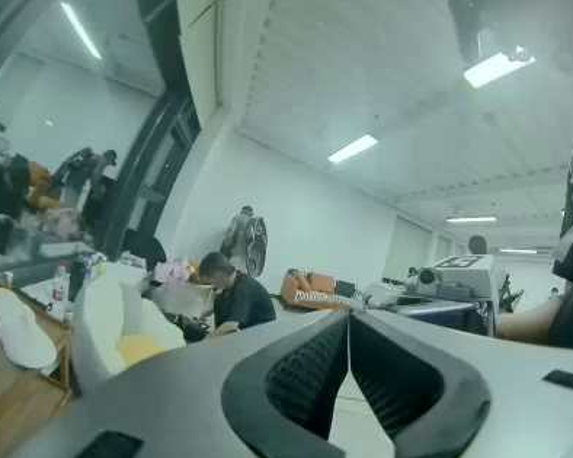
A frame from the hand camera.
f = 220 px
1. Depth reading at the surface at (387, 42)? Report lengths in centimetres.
Estimated at 131 cm.
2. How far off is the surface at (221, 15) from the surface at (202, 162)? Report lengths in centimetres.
Roughly 181 cm in a straight line.
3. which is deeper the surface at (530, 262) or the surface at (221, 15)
That would be the surface at (530, 262).
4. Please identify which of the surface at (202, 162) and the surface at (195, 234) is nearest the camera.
It looks like the surface at (202, 162) is nearer.
